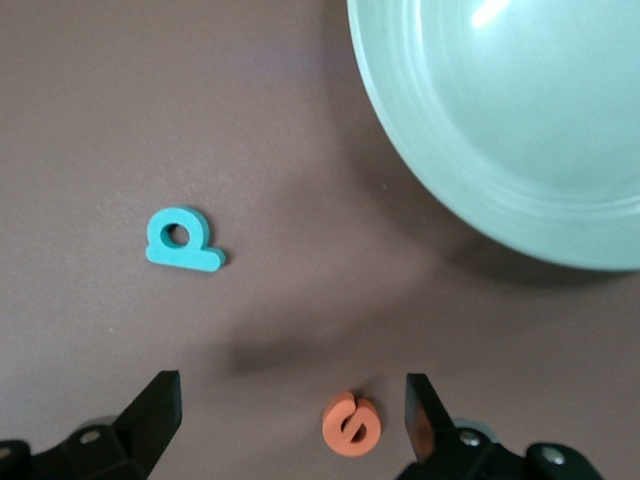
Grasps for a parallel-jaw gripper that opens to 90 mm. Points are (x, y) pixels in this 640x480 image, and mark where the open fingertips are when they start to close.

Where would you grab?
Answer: [[189, 291], [190, 182]]

